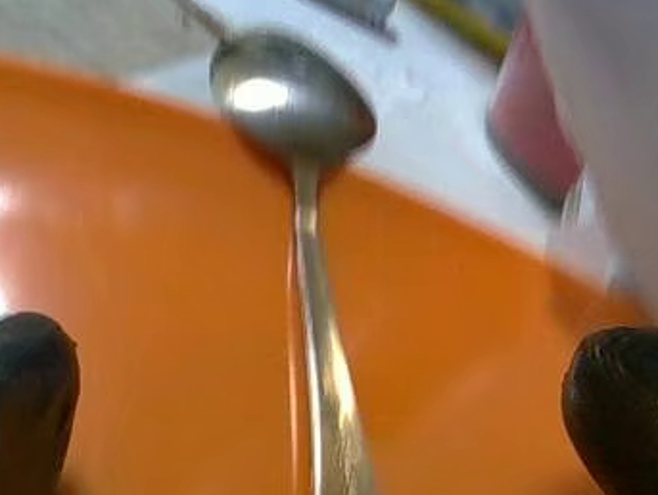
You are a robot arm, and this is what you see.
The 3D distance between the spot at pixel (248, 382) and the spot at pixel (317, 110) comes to 3.2 inches.
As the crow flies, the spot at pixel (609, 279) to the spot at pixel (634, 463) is 3.1 inches.
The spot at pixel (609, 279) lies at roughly 6.3 inches from the camera.
